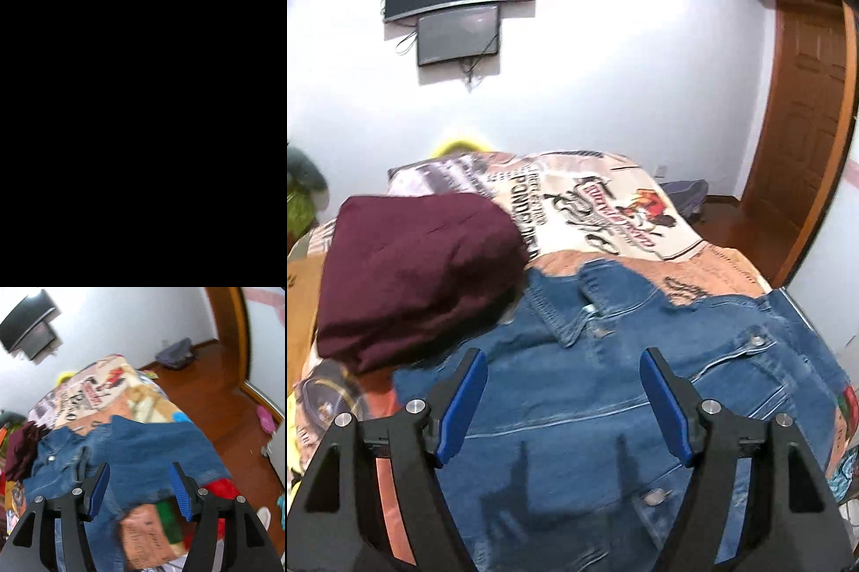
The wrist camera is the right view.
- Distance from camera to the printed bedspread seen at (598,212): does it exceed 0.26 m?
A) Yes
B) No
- A
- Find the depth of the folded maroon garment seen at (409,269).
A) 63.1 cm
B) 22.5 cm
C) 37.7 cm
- B
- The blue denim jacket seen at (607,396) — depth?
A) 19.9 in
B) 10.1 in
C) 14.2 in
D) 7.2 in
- B
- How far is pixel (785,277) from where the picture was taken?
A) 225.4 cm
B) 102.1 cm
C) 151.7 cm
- B
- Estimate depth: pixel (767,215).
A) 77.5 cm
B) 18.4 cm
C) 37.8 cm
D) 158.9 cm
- D
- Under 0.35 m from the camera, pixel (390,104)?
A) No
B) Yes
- A
